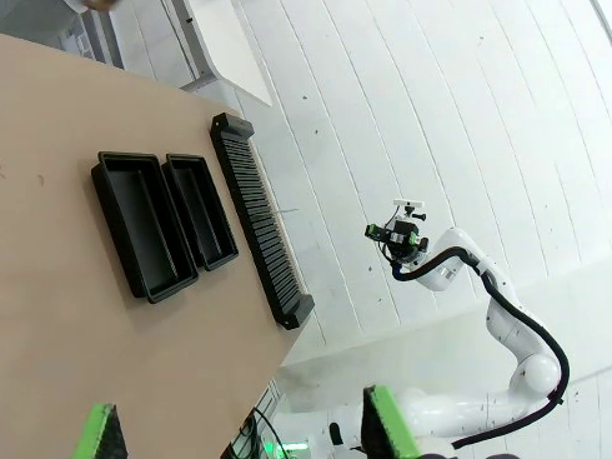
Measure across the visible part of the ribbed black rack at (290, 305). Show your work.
True span ≈ 47.2 cm
Edges: (225, 114), (299, 325)
Span in pixels = √((299 − 225)² + (325 − 114)²) = 224 px
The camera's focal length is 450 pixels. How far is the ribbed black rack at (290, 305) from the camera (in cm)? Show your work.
Depth = focal length × true span / span in pixels = 450 × 47.2 / 224 = 94.8 cm
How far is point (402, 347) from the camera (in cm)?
205.5
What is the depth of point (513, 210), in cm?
180.2
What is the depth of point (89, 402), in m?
0.40
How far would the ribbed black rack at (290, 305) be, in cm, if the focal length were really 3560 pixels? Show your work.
Depth = focal length × true span / span in pixels = 3560 × 47.2 / 224 = 750.1 cm
